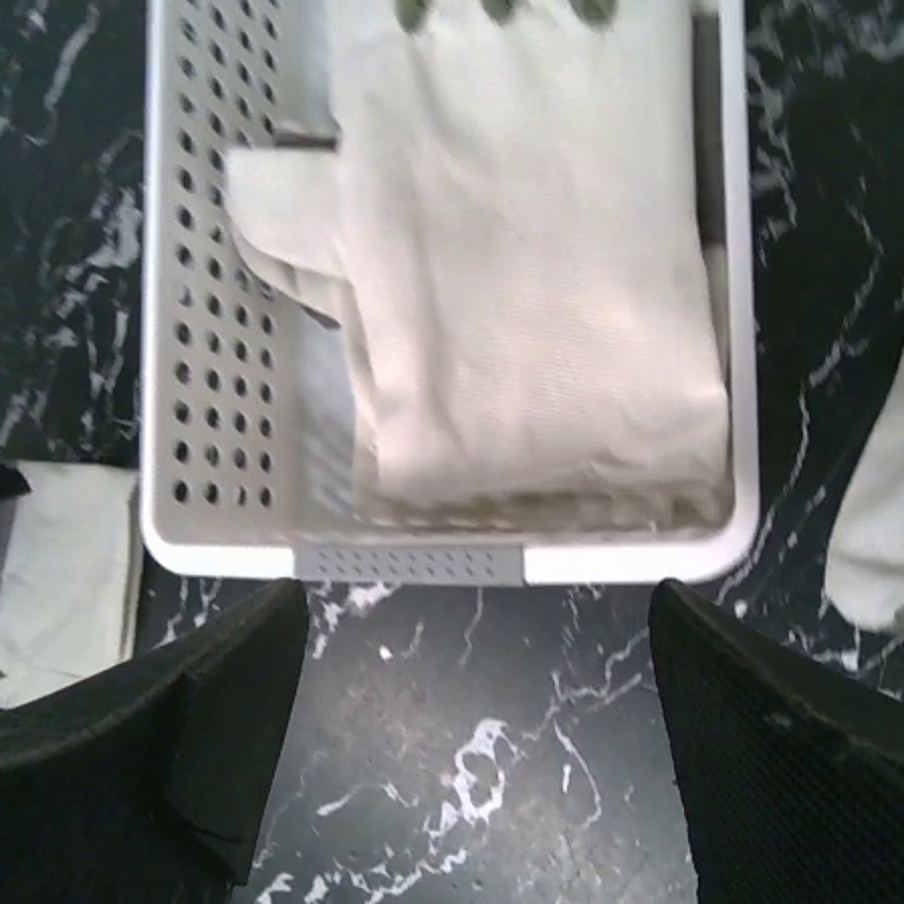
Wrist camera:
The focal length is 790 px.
the depth at the white slotted storage basket @ (245, 444)? Report lengths in cm. Format: JSON
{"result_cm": 32.2}
If I wanted my jaws lined up with the white slotted storage basket @ (245, 444), how far would I slide sideways? Report lengths in cm. Format: JSON Use signs: + is right.
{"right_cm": -9.8}
